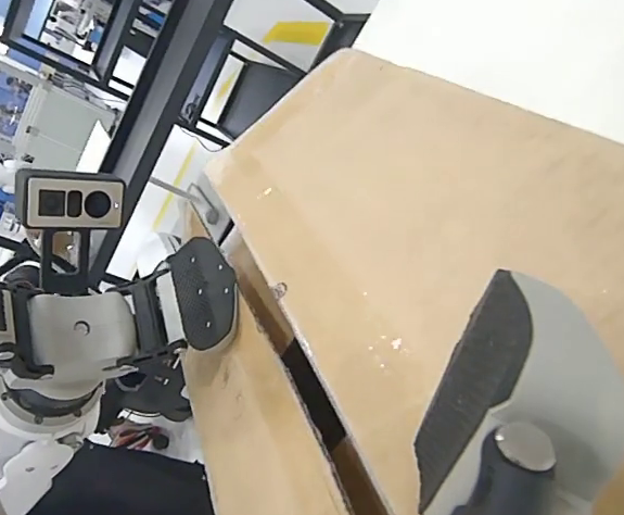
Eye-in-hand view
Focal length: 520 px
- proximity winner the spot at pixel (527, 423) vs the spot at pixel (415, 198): the spot at pixel (527, 423)
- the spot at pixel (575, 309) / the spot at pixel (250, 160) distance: 258 mm
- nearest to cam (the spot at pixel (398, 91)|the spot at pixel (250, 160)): the spot at pixel (398, 91)
